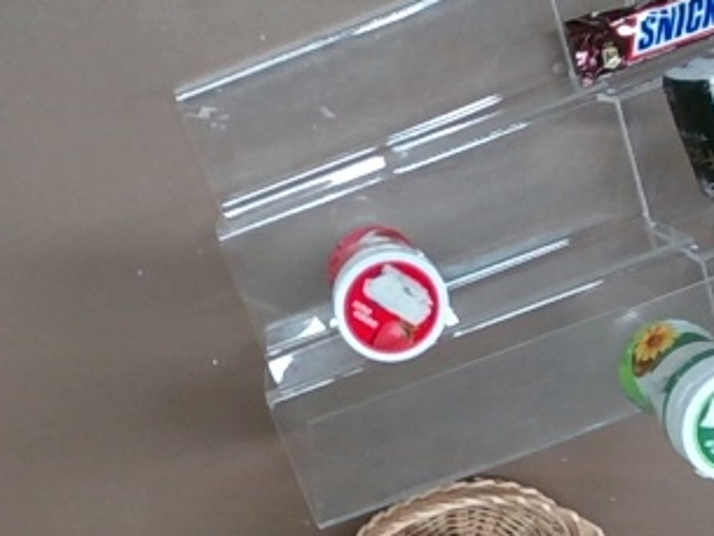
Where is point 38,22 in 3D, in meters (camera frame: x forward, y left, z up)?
(0.540, 0.186, 0.143)

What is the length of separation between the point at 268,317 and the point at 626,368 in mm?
230

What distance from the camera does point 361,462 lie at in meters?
0.49

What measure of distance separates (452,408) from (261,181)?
184 millimetres

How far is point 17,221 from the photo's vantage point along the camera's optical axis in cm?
56.6

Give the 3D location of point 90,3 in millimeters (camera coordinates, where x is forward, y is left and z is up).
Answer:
(539, 155, 154)

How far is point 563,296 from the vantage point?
1.893 ft

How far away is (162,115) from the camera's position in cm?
55.6

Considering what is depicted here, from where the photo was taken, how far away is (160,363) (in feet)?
1.94

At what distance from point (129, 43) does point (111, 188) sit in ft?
0.29

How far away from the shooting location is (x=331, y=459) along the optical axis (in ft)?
1.59

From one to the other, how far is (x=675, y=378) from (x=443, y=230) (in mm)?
214

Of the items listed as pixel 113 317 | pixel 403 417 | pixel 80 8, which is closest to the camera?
pixel 403 417

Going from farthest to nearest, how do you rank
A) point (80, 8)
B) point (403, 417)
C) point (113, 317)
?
1. point (113, 317)
2. point (80, 8)
3. point (403, 417)

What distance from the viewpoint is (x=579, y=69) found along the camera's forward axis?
52.5 centimetres

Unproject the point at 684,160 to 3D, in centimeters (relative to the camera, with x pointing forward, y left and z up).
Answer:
(57.7, -19.9, 6.5)

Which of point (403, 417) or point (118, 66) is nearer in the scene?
point (403, 417)

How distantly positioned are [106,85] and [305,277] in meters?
0.17

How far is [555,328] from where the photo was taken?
556 millimetres

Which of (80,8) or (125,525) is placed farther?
(125,525)

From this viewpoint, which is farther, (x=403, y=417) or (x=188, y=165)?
(x=188, y=165)

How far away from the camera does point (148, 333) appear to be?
0.59 metres

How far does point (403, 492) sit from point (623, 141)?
0.26 meters
